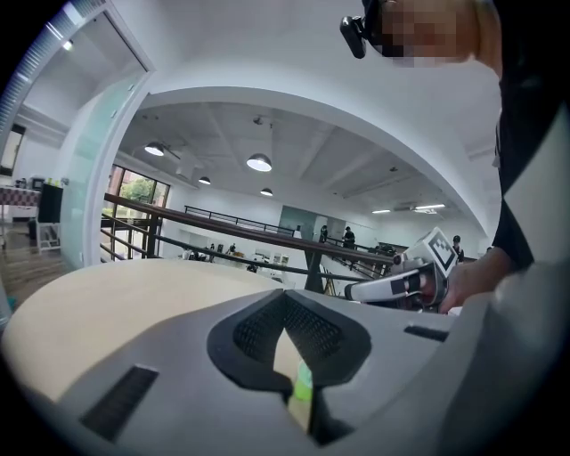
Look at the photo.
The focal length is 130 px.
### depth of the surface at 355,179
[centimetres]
Approximately 473.5 cm

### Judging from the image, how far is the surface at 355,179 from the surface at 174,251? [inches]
Approximately 342.6 in

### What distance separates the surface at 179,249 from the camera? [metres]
Approximately 5.638 m

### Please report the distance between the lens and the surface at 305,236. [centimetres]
Approximately 657.6 cm

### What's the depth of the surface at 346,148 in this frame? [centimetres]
Approximately 317.0 cm

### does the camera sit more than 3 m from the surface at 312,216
Yes

